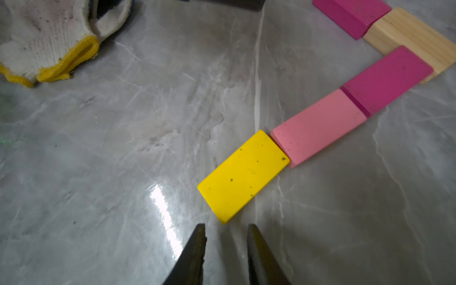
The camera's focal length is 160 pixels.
Could you estimate how far the soiled work glove @ x=49, y=37 is from the fingertips of the gripper?
(A) 477 mm (B) 1707 mm (C) 252 mm (D) 903 mm
C
